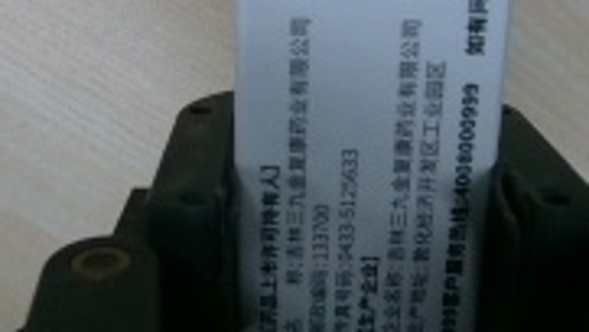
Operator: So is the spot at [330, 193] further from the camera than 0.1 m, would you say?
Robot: no
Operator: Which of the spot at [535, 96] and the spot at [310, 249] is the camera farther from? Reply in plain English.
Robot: The spot at [535, 96].
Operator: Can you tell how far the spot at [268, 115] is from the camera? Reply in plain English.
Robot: About 0.083 m.
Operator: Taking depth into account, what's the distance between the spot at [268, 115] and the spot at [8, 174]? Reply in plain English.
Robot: It's about 0.126 m.
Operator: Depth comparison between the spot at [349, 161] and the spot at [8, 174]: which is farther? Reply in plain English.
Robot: It's the spot at [8, 174].
